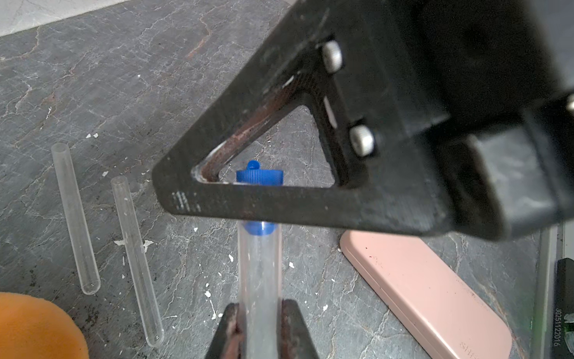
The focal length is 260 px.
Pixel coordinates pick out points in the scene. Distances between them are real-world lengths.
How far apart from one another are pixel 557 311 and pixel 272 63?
1.404 ft

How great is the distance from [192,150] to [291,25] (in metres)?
0.04

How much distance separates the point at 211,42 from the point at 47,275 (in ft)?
1.21

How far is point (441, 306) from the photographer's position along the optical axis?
262 mm

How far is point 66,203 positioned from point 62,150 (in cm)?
6.7

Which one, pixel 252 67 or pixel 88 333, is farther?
pixel 88 333

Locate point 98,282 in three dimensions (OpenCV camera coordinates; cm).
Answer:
(-15.9, 8.0, 20.6)

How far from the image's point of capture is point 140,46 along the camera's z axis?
36.8cm

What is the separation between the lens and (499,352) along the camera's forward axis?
255mm

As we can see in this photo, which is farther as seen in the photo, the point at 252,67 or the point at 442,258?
the point at 442,258

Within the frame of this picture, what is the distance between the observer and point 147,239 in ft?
0.79

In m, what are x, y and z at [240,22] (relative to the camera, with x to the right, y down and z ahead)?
(-0.089, -0.272, 0.469)

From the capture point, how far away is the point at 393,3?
62 mm

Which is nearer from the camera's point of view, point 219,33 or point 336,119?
point 336,119

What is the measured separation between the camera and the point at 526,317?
0.32 m

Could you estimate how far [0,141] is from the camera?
0.24 metres

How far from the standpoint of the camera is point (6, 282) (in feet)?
0.63

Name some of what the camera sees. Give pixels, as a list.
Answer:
- clear test tube (259, 269)
- stopper (260, 176)
